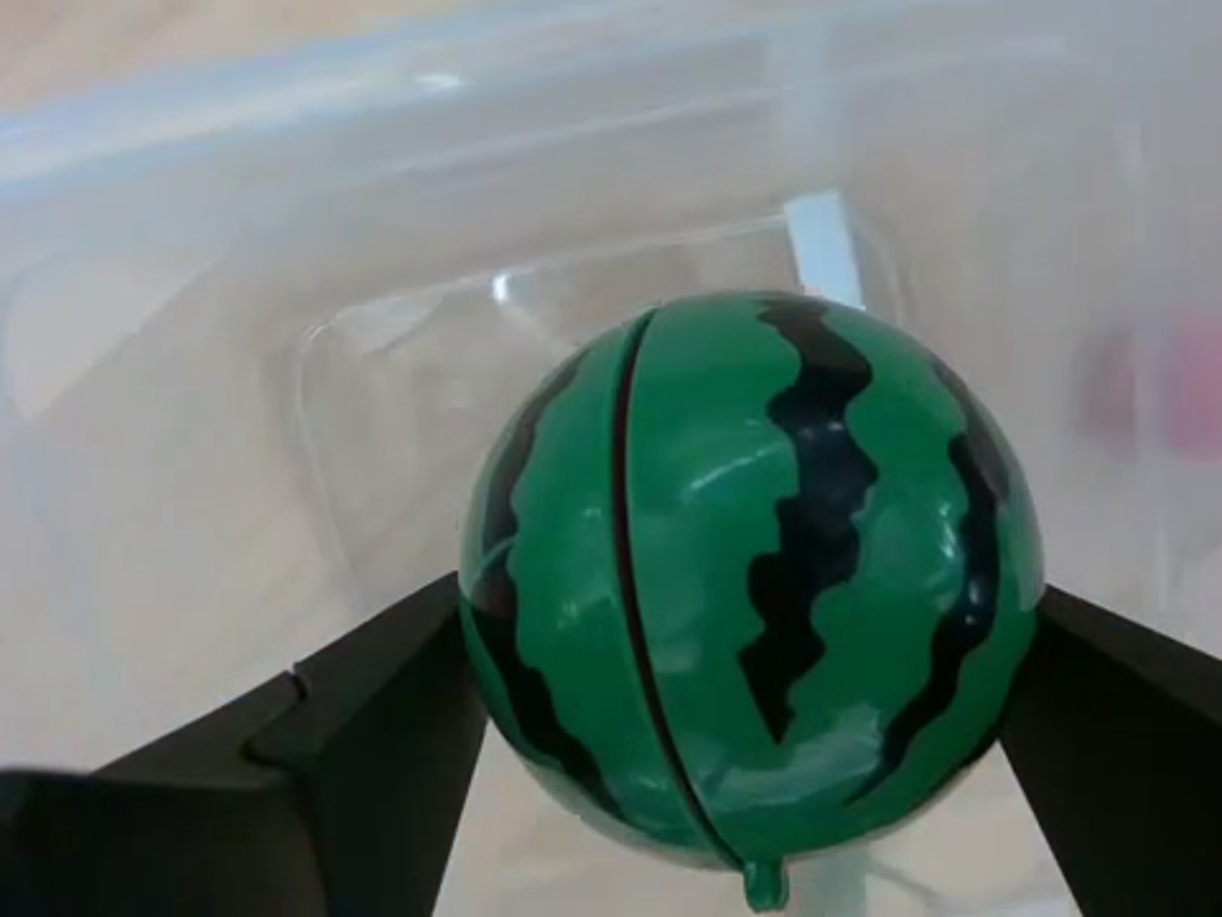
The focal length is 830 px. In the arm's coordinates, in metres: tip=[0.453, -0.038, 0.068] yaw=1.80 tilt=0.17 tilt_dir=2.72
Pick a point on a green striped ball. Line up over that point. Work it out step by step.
Green striped ball: at (752, 587)
Spot straight below the gripper: (745, 611)
Gap right in the image ≈ -0.006 m
Gap up in the image ≈ 0.016 m
Image right, in the arm's axes = (cos(yaw), sin(yaw)) = (cos(1.80), sin(1.80)) = (-0.227, 0.974)
Image up, in the arm's axes = (-sin(yaw), cos(yaw)) = (-0.974, -0.227)
Move = gap right × image right + gap up × image up = -0.006 × (-0.227, 0.974) + 0.016 × (-0.974, -0.227) = (-0.014, -0.009) m
Goal = tip + move = (0.453, -0.038) + (-0.014, -0.009) = (0.439, -0.047) m
Distance to move = √((-0.014)² + (-0.009)²) = 0.017 m
Lined up before moving (within 0.02 m)? 0.017 < 0.02, so yes
